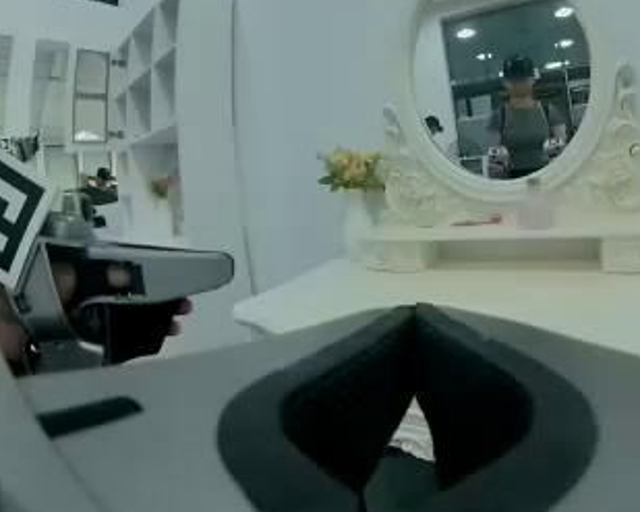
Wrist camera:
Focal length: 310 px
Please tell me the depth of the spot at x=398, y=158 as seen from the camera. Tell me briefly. Approximately 76.7 centimeters.
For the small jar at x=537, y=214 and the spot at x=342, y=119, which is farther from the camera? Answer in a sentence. It's the spot at x=342, y=119.
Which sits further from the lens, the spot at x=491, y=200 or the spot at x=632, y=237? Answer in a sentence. It would be the spot at x=491, y=200.
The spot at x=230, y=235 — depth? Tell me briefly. Maybe 135.7 centimeters.
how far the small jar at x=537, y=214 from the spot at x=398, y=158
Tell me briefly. Close to 38.5 centimeters.
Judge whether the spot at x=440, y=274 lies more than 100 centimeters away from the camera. No
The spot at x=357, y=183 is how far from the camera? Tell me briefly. Roughly 82.7 centimeters from the viewpoint.
